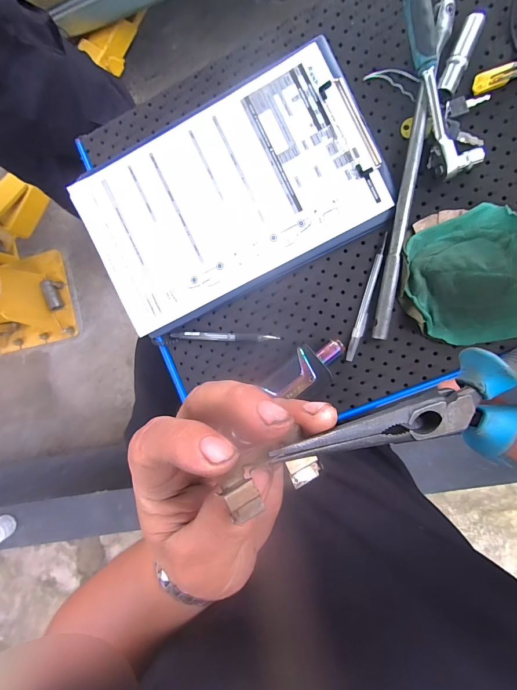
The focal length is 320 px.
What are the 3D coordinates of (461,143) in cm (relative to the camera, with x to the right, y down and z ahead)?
(22.5, -22.4, 36.0)

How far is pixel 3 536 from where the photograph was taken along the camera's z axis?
95.9cm

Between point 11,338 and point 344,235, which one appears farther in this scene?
point 11,338

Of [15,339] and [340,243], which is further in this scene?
[15,339]

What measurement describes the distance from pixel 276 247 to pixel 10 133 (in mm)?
684

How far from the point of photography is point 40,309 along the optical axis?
1.480 m

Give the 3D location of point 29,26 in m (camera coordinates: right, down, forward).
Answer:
(-0.390, -0.542, 0.551)

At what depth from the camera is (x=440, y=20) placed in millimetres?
340

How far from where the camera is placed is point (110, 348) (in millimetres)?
1491

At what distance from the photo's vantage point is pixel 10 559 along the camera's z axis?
161.9 cm

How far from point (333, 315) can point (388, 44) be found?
1.035 ft

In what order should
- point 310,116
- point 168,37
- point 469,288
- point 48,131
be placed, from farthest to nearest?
point 168,37, point 48,131, point 310,116, point 469,288

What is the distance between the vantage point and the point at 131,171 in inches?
16.09

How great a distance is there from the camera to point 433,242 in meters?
0.371

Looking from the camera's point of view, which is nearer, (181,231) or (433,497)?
(181,231)

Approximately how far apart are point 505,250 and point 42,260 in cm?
169.1

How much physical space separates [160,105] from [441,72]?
1.084ft

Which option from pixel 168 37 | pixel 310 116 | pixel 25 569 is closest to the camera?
pixel 310 116

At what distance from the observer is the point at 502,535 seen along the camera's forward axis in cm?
123.3

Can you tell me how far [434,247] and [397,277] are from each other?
55 mm

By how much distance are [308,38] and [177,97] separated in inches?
6.73

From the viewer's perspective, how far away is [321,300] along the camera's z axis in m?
0.396

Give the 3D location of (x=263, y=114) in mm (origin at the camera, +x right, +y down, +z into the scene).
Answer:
(6, -276, 388)
